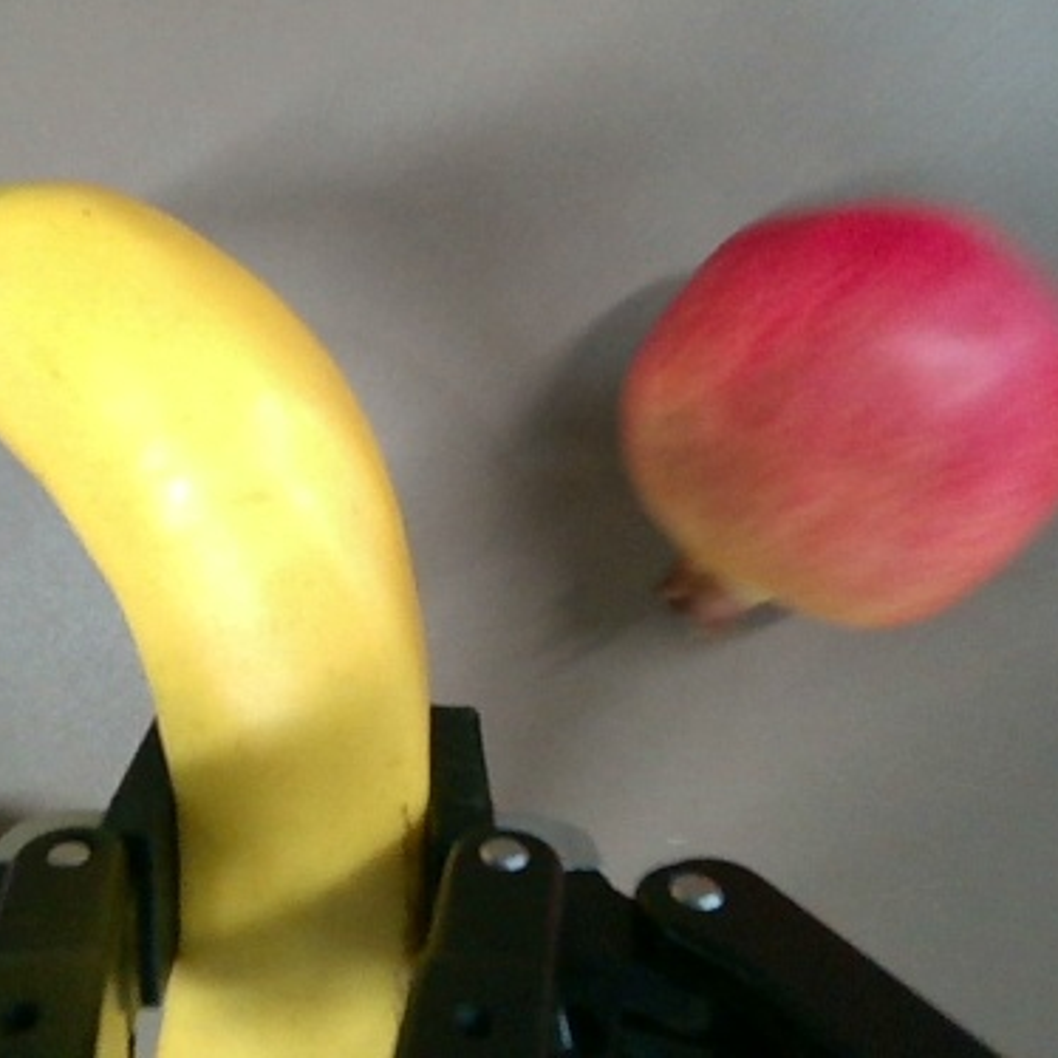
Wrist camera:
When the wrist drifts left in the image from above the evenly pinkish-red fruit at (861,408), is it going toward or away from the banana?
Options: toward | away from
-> toward
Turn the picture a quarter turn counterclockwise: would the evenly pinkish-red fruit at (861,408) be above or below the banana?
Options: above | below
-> above
